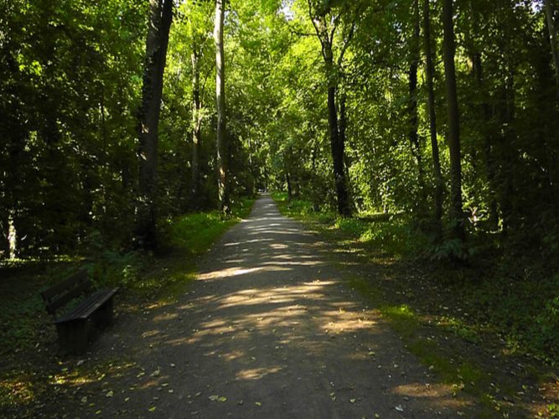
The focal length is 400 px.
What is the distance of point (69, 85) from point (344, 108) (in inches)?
457

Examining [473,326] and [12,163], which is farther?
[12,163]

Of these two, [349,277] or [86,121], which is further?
[86,121]

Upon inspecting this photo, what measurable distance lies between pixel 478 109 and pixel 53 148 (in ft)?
33.4

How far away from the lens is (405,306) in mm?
6432

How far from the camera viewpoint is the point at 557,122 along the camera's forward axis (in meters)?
7.05

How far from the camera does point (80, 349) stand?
534 centimetres

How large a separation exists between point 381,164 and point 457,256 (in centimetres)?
636

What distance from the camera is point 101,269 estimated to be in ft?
27.7

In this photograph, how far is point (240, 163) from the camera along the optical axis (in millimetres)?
38980

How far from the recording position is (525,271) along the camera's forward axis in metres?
7.20

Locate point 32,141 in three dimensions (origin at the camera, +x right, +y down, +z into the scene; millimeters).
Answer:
(-5723, -1581, 9342)

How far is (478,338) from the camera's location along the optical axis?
527 centimetres

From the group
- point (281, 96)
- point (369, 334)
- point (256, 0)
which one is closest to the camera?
point (369, 334)

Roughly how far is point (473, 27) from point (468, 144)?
9.50ft

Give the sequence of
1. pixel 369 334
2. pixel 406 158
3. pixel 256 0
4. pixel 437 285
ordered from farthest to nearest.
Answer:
pixel 256 0 > pixel 406 158 > pixel 437 285 > pixel 369 334

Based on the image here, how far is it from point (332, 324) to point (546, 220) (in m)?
4.53

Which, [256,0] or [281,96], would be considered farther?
[281,96]

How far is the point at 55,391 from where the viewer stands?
14.3 feet

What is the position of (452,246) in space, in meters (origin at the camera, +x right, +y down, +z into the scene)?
(3.25, 0.70, 7.47)

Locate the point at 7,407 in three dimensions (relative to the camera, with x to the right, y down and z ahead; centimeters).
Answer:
(-271, 197, 402)

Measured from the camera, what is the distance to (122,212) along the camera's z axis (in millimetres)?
10301

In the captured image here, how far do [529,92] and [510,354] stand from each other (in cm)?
568
